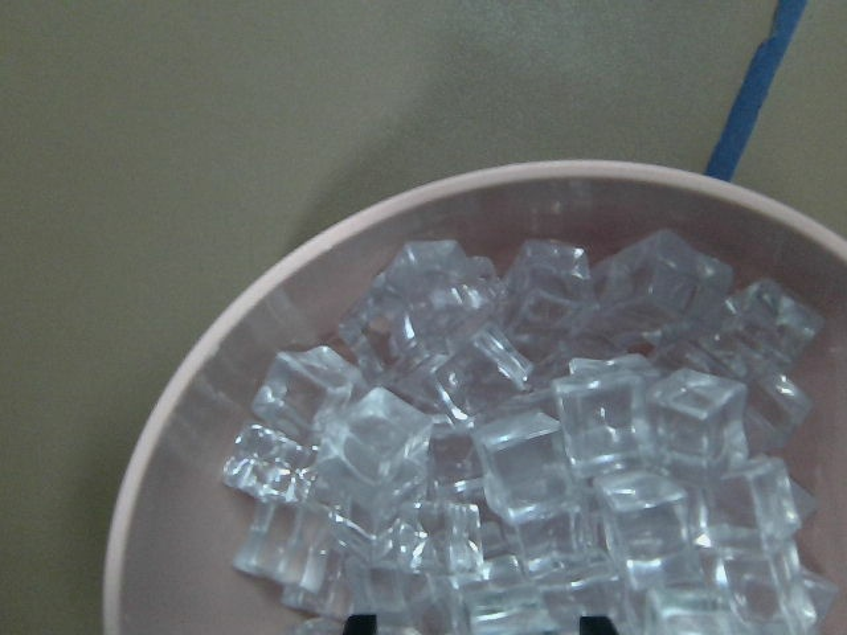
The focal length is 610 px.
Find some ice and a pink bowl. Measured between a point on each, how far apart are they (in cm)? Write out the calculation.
Ice: pixel (695, 409), depth ≈ 16.3 cm
Pink bowl: pixel (178, 523), depth ≈ 15.1 cm
Gap in the image plane ≈ 13.5 cm
Depth gap = 16.3 - 15.1 = 1.2 cm
Total distance = √(gap in the image plane² + depth gap²) = √(13.5² + 1.2²) = 13.6 cm
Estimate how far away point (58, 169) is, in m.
0.217
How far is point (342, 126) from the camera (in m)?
0.217
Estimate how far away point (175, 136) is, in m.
0.216
